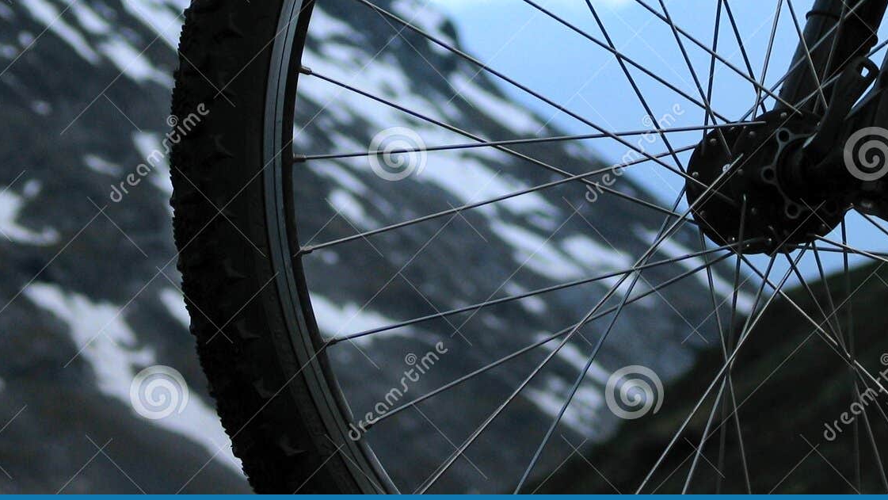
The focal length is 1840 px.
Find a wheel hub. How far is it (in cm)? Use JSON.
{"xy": [757, 185], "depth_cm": 102.0}
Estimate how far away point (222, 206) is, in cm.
93.8
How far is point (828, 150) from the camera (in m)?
0.967
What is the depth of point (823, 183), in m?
0.967
